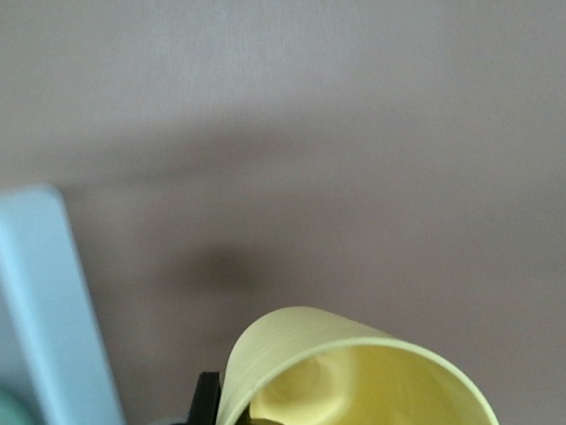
the spot at pixel 128,374 vs the spot at pixel 42,258 nearer: the spot at pixel 42,258
viewer distance to the spot at pixel 433,345: 357 millimetres
sensor-to-spot at pixel 256,260 distance: 317 millimetres
distance camera to the spot at pixel 29,43: 263 millimetres
the spot at pixel 530,252 depth (from camera): 347 millimetres
